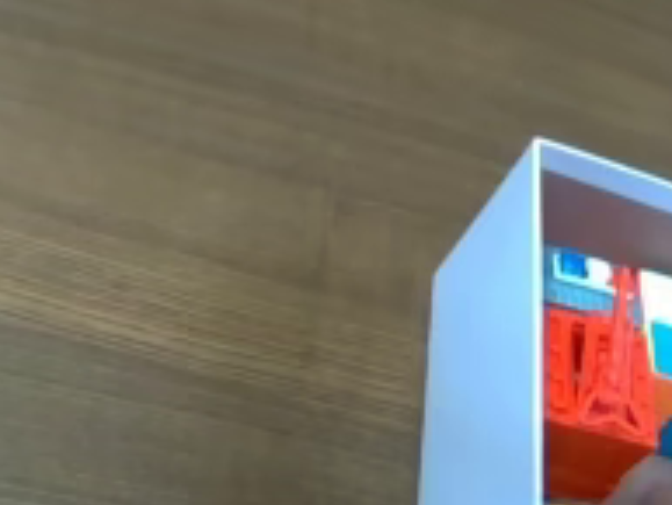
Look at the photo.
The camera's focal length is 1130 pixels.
Comparing pixel (638, 15) and pixel (53, 127), the more distant object is pixel (638, 15).
Comparing pixel (266, 158) and pixel (67, 318), the more distant object is pixel (266, 158).
Comparing pixel (40, 186) and pixel (172, 43), the more distant object is pixel (172, 43).
